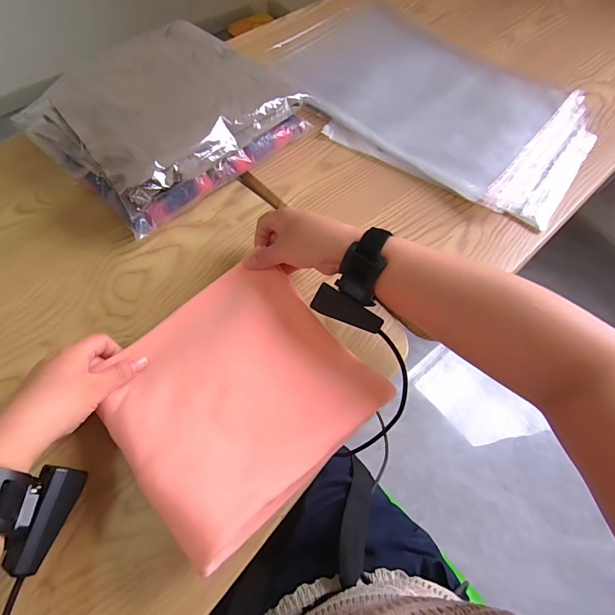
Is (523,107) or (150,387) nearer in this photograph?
(150,387)

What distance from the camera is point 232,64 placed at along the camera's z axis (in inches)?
18.66

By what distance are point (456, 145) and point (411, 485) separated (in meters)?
0.88

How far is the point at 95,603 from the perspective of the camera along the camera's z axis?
29.1cm

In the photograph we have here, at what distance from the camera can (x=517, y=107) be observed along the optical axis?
1.891ft

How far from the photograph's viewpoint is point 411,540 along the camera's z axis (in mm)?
478

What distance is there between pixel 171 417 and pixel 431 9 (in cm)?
86.4

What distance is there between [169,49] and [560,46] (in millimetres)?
680

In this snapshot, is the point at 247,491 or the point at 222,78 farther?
the point at 222,78

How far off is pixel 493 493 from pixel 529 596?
0.742 ft

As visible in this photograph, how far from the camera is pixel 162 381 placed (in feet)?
1.06

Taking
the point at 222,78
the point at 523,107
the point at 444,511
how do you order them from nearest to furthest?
1. the point at 222,78
2. the point at 523,107
3. the point at 444,511

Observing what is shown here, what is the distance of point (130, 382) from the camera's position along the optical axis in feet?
1.08

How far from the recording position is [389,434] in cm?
106.9

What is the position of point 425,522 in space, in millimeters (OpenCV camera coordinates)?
(309, 564, 988)

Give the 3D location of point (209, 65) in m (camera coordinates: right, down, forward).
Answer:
(-0.127, -0.312, 0.468)

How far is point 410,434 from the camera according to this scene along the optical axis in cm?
107.0

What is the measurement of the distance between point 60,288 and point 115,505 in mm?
238

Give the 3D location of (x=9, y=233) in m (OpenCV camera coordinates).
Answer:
(-0.358, -0.089, 0.434)

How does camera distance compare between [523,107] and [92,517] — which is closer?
[92,517]

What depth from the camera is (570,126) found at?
557 millimetres

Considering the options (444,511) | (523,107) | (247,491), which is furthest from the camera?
(444,511)

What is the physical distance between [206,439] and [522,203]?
46.0 cm
